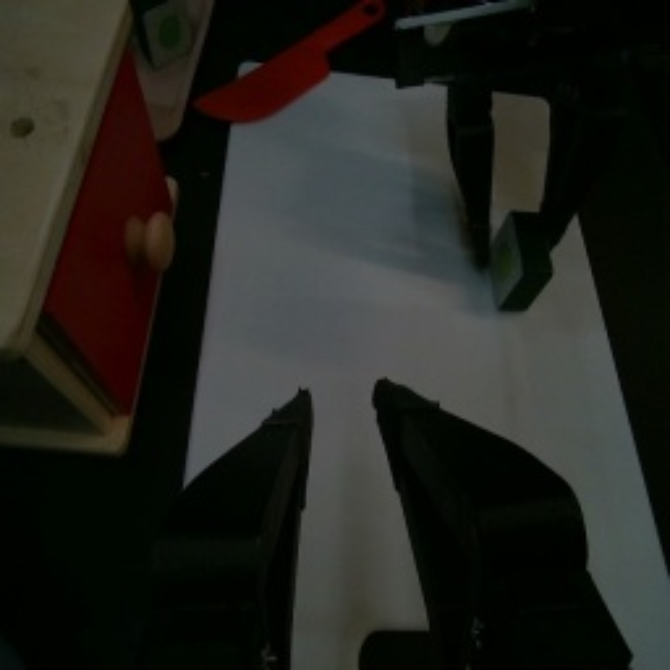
Which of the two, the spot at (522, 503) or the red knife @ (289, 77), is further from the camera?
A) the spot at (522, 503) B) the red knife @ (289, 77)
B) the red knife @ (289, 77)
Depth of the spot at (362, 639) from the viewer?
A) 2.3 inches B) 4.4 inches C) 8.2 inches
C) 8.2 inches
How much distance separates the camera from the spot at (43, 514)?
A) 8.4 inches B) 15.9 inches
A) 8.4 inches
Range to the spot at (632, 553)?
A) 5.9 inches B) 9.2 inches
B) 9.2 inches
